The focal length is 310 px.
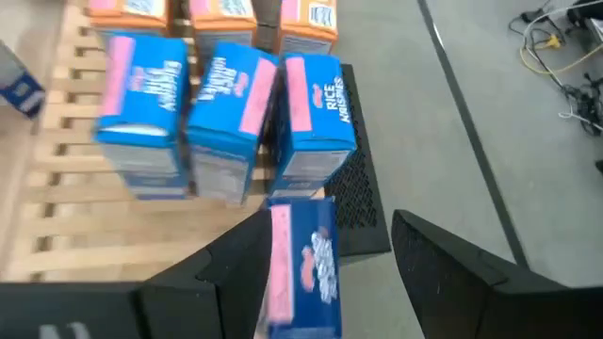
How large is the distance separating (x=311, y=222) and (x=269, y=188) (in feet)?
0.421

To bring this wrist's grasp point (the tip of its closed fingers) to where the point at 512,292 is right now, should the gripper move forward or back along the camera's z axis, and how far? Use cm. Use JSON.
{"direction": "back", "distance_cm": 5.4}

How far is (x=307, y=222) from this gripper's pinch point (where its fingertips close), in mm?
36

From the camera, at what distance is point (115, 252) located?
234 millimetres

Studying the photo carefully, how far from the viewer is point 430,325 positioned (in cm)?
8.0

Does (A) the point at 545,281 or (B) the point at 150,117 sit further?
(B) the point at 150,117

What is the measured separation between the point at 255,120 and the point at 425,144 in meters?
1.576

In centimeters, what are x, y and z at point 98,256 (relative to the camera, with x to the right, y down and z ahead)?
(-15.8, 6.6, 23.1)

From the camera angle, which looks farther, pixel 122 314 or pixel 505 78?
pixel 505 78

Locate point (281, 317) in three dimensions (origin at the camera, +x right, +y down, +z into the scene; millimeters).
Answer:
(-10, 62, 127)

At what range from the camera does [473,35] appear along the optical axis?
2.067 m

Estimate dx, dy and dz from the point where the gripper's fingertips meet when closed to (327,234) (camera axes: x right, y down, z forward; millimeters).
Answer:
(0, 12, 35)

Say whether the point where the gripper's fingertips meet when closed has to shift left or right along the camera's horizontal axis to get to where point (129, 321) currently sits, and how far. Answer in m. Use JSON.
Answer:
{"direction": "left", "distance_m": 0.030}

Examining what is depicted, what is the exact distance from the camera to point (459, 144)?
5.438ft

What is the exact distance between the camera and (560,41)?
7.302ft

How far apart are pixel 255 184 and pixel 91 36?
0.731 feet

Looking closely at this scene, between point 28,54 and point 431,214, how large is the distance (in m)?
1.467

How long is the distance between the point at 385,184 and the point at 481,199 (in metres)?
0.541

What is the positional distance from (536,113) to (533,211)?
2.332ft

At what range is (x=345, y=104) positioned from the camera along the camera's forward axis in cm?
19.7

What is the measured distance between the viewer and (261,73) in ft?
0.615

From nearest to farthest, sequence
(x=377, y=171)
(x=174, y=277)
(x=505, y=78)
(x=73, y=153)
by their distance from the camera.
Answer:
(x=174, y=277) → (x=73, y=153) → (x=377, y=171) → (x=505, y=78)

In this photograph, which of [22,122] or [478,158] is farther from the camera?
[478,158]

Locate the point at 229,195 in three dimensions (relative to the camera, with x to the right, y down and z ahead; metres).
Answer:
(-0.062, 0.021, 0.250)

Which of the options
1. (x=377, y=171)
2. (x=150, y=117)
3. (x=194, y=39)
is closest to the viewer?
(x=150, y=117)

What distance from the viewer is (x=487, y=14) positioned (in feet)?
7.224

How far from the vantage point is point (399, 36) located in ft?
6.194
